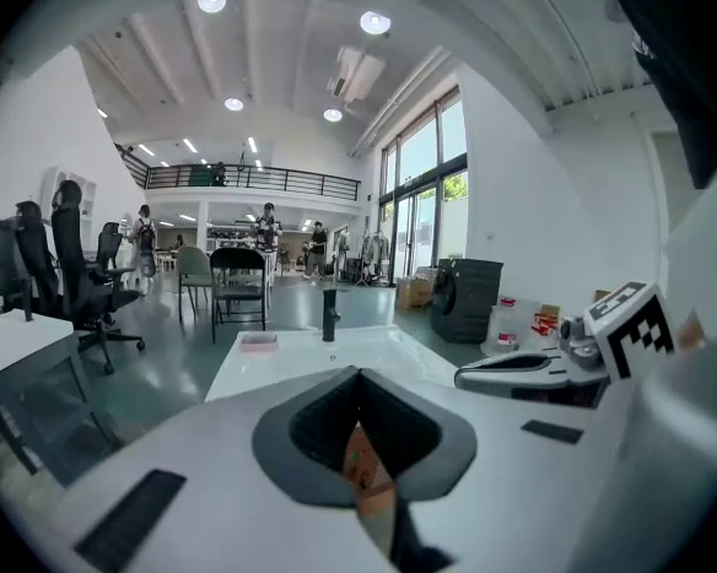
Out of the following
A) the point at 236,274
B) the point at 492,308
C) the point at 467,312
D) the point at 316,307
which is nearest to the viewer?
the point at 492,308

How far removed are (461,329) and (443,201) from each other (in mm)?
2636

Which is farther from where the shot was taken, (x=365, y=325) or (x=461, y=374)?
(x=365, y=325)

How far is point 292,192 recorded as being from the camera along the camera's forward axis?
517.1cm

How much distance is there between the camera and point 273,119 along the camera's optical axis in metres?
4.442

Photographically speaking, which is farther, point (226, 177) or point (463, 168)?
point (226, 177)

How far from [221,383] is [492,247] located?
8.996 ft

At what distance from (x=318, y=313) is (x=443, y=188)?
3.230 meters

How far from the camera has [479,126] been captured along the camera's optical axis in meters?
1.905

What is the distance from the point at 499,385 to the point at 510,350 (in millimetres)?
1656

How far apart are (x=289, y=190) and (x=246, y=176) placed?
1.527 m

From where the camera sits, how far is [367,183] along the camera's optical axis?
18.273ft

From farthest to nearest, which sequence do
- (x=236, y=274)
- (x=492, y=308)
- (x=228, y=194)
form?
(x=228, y=194)
(x=236, y=274)
(x=492, y=308)

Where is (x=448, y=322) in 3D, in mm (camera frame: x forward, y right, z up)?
(1719, 892, -356)

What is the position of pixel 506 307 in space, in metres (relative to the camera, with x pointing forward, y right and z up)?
(1.296, 1.220, -0.179)

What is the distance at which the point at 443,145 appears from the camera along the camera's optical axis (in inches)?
116.91

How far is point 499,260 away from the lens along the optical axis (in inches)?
77.76

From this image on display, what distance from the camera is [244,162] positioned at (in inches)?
188.37

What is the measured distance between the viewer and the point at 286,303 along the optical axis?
2634 mm

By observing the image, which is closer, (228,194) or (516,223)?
(516,223)

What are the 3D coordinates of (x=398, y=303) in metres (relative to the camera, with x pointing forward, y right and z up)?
(3.088, 0.674, -0.292)

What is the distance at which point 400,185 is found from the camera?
4310 millimetres

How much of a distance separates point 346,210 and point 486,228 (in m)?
4.747
